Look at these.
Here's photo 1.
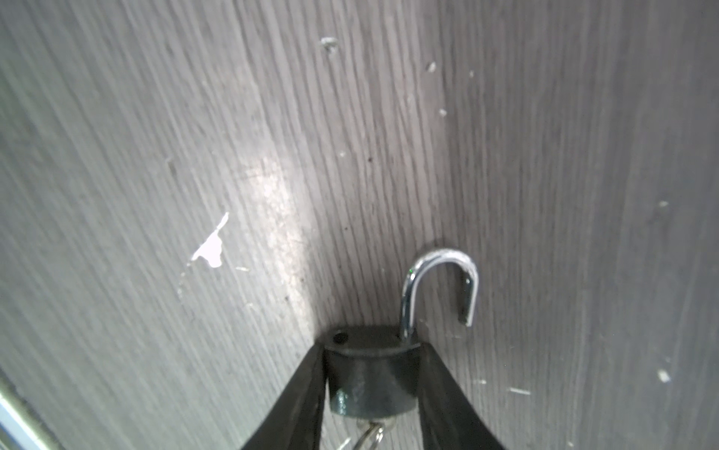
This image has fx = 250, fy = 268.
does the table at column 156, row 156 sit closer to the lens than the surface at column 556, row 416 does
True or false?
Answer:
true
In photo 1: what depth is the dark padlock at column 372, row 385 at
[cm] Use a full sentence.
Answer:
The distance from the camera to the dark padlock at column 372, row 385 is 8.2 cm.
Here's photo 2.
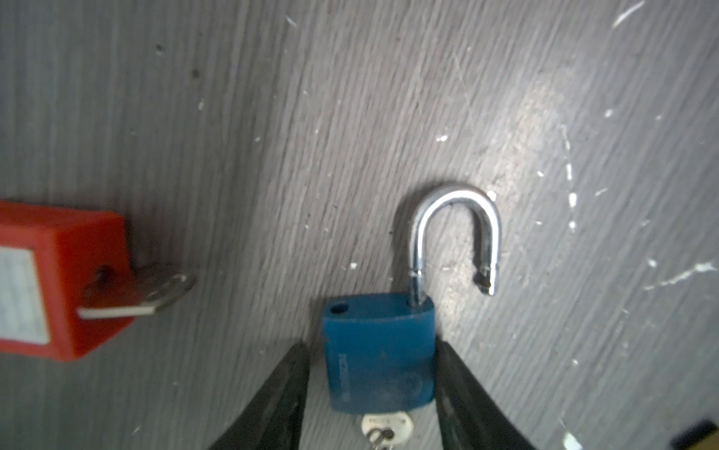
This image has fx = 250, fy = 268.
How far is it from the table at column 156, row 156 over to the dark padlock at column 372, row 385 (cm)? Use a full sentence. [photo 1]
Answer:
distance from the table at column 156, row 156 to the dark padlock at column 372, row 385 is roughly 9.4 cm
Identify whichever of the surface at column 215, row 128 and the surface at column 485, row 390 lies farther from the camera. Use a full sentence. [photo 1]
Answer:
Measured from the camera, the farther of the surface at column 215, row 128 and the surface at column 485, row 390 is the surface at column 485, row 390.
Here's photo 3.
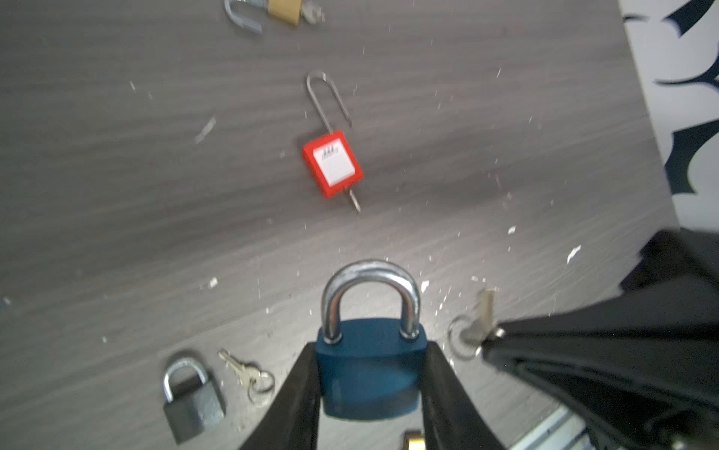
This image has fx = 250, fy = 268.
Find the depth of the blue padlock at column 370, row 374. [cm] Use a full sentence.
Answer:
The estimated depth of the blue padlock at column 370, row 374 from the camera is 8.1 cm.
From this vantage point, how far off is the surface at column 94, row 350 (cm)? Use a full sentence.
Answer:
Seen from the camera, the surface at column 94, row 350 lies at a depth of 17.4 cm.
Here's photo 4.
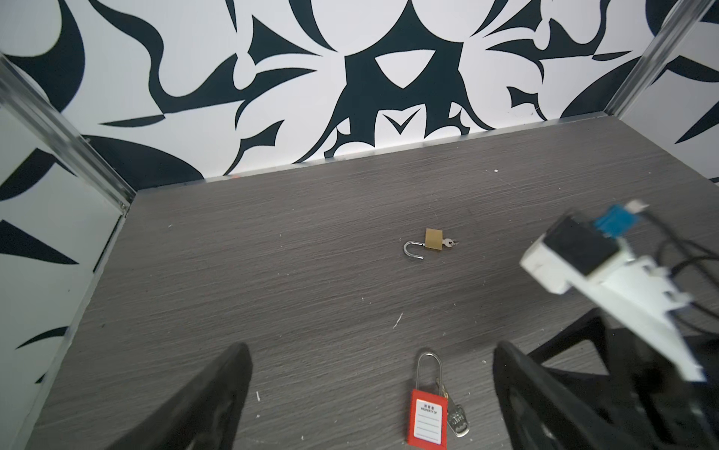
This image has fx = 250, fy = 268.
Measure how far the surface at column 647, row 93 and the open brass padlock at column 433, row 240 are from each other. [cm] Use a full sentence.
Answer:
The Euclidean distance from the surface at column 647, row 93 to the open brass padlock at column 433, row 240 measures 68.8 cm.
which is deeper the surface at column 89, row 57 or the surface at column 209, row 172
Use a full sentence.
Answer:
As for the surface at column 89, row 57 and the surface at column 209, row 172, the farther away is the surface at column 209, row 172.
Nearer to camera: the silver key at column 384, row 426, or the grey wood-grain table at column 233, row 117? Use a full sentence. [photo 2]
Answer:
Comparing the silver key at column 384, row 426 and the grey wood-grain table at column 233, row 117, the smaller distance from the camera belongs to the grey wood-grain table.
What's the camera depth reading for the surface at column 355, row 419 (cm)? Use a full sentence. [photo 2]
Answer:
From the lens, the surface at column 355, row 419 is about 10.4 cm away.
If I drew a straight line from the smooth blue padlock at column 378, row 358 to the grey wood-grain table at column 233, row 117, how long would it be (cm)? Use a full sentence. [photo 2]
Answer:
Measured in 3D, the distance from the smooth blue padlock at column 378, row 358 to the grey wood-grain table at column 233, row 117 is 8.7 cm.
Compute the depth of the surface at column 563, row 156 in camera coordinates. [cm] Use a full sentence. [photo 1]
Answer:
Along the camera's viewing axis, the surface at column 563, row 156 is 7.4 cm out.
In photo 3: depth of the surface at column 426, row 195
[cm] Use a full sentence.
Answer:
Seen from the camera, the surface at column 426, row 195 lies at a depth of 27.5 cm.
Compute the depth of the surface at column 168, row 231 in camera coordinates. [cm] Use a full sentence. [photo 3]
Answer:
The distance from the camera to the surface at column 168, row 231 is 19.4 cm.
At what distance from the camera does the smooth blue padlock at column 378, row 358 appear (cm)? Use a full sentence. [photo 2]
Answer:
From where the picture was taken, the smooth blue padlock at column 378, row 358 is about 8.4 cm away.
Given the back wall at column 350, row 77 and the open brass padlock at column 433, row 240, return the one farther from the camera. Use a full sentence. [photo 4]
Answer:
Given the back wall at column 350, row 77 and the open brass padlock at column 433, row 240, the farther one from the lens is the back wall.
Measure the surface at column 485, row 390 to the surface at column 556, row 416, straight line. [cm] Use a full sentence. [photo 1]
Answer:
A string stretched from the surface at column 485, row 390 to the surface at column 556, row 416 would measure 3.6 cm.
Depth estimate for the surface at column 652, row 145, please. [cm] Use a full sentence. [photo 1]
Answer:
Seen from the camera, the surface at column 652, row 145 lies at a depth of 7.3 cm.
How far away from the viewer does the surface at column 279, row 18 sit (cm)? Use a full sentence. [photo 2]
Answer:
The surface at column 279, row 18 sits 7.4 cm from the camera.
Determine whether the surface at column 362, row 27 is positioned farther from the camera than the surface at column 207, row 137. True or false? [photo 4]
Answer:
false
